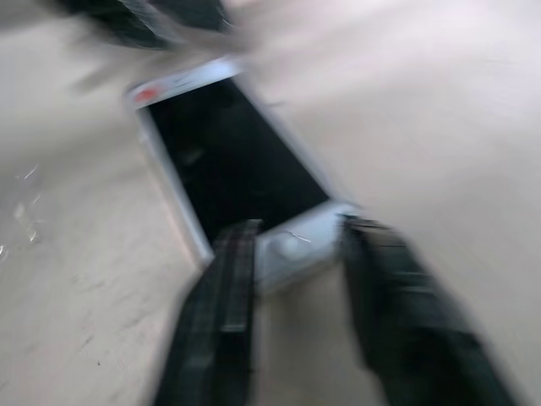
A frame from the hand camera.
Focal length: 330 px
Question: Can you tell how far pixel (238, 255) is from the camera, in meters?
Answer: 0.076 meters

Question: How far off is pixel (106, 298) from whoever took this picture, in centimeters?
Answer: 11.9 centimeters

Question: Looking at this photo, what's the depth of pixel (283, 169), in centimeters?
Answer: 14.1 centimeters

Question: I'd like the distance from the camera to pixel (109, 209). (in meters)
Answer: 0.141 meters

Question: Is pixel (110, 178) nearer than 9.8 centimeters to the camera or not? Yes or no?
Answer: no

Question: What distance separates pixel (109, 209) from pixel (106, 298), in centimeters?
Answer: 3.9 centimeters

